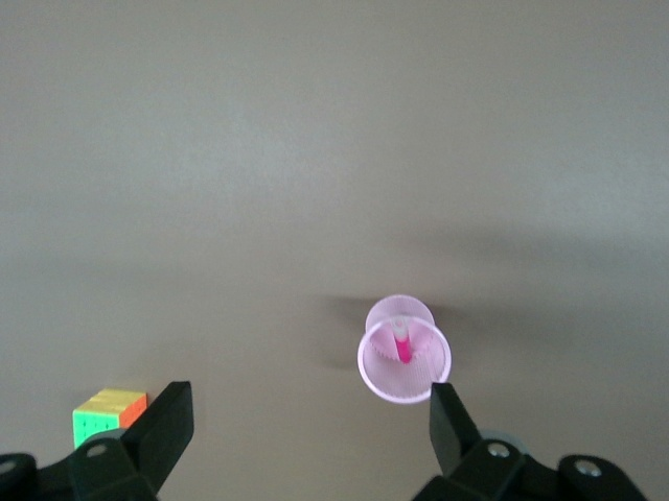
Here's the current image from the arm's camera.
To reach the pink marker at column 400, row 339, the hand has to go right.
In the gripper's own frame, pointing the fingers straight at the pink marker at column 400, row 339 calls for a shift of 8.3 cm to the right and 6.3 cm down.
